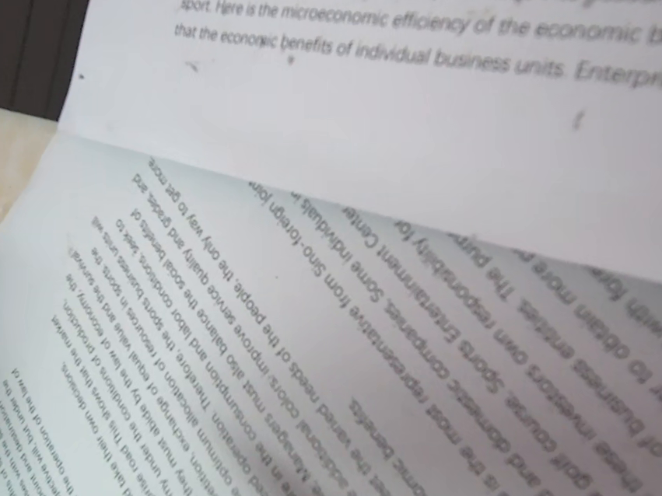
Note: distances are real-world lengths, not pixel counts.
Input: Tell me the distance between the point at [401, 200] and the point at [167, 154]. Round it.
Output: 0.06 m.
Input: Is the point at [368, 194] located more distant from the camera compared to the point at [36, 158]? Write 1 for yes and 0 for no.
Output: 0
Input: What distance separates the point at [520, 137] from the camera? Round it.
Output: 0.10 m.
Input: How far off is the point at [36, 158] from the point at [7, 209]? Round it.
Output: 0.02 m.
Input: Does the point at [401, 200] or the point at [227, 205] sit farther from the camera?
Output: The point at [227, 205].
Input: From where this photo was taken, how far away is the point at [167, 154]? Round it.
Output: 0.13 m.
Input: How far back from the lens is the point at [7, 209]? Round it.
Output: 0.17 m.
Input: In the actual world, the point at [520, 137] is how far from the point at [368, 194]? Round it.
Output: 0.03 m.
